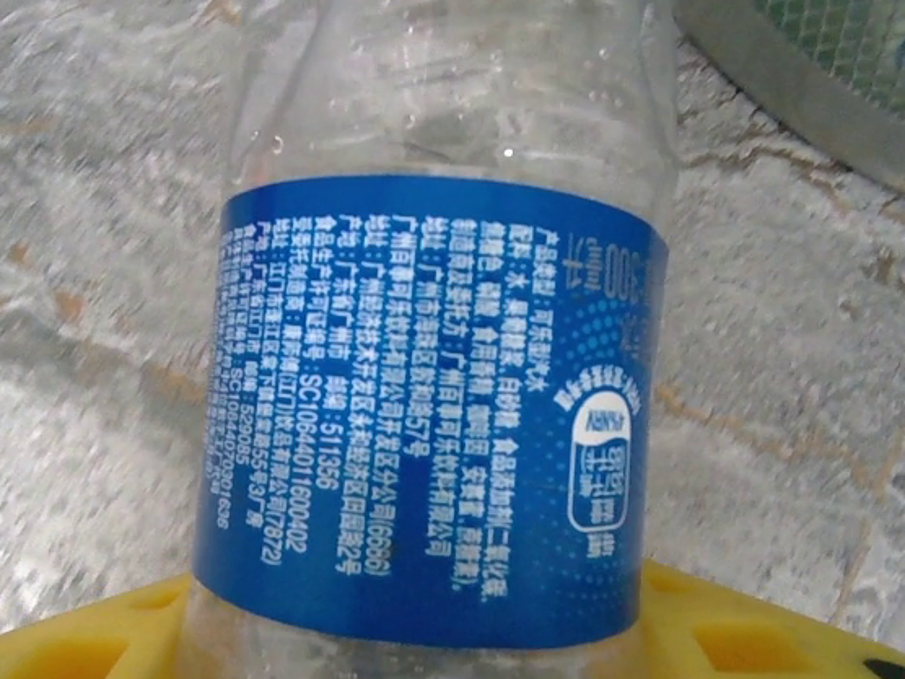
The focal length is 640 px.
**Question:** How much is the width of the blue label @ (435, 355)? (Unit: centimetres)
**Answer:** 4.9 centimetres

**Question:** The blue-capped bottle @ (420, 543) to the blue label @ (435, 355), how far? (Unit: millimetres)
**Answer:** 18 millimetres

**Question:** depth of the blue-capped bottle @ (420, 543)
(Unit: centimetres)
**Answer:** 6.0 centimetres

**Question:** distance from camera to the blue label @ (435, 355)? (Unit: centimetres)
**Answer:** 6.1 centimetres

